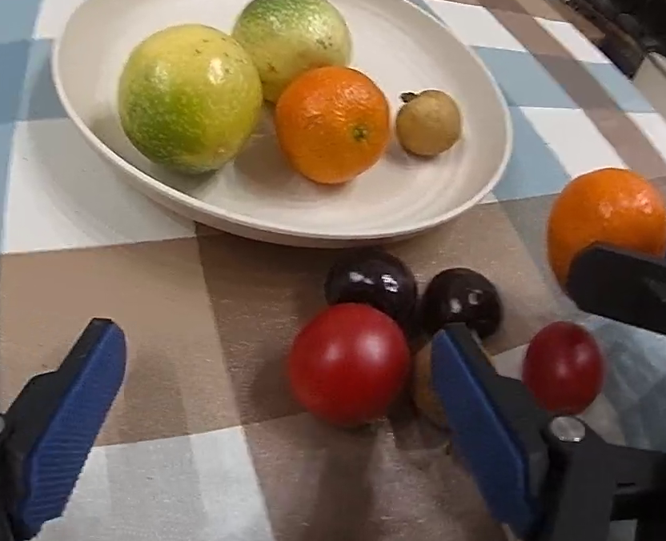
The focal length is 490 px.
Prompt: How far is the surface at column 481, row 227 from me, looking through this camera?
Response: 20.4 cm

Prompt: Distance from camera to the surface at column 343, row 511: does it exceed 6.8 cm?
Response: yes

Prompt: Tell me the distance from the camera to the surface at column 330, row 339.
Response: 12.5 cm

Prompt: what is distance between the surface at column 641, row 99 and the surface at column 343, row 511
Response: 43.1 cm

Prompt: Please determine whether the surface at column 451, row 76 is closer to the camera than the surface at column 351, row 442.
Response: no

Prompt: How far apart, point to point, are the surface at column 451, row 76 and the surface at column 351, row 442?
Response: 18.9 cm

Prompt: which of the surface at column 641, row 99 and the surface at column 541, row 348 does the camera see from farther away
Response: the surface at column 641, row 99

Prompt: Using depth, how far is the surface at column 541, row 348 from the surface at column 330, row 339?
Response: 7.4 cm

